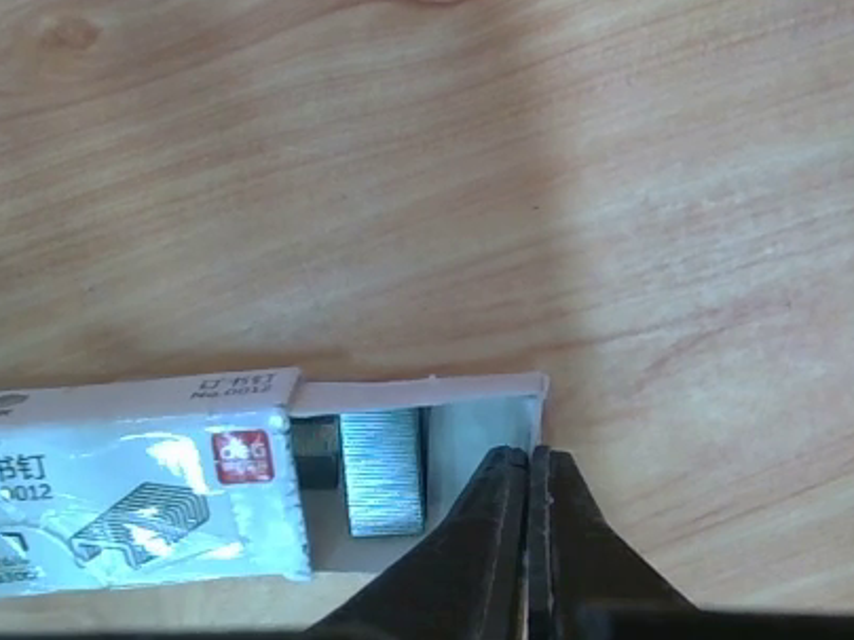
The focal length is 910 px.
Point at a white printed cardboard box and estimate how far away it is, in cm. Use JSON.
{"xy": [108, 484], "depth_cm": 13.5}
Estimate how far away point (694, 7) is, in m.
0.140
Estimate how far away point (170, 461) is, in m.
0.134
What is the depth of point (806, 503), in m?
0.159
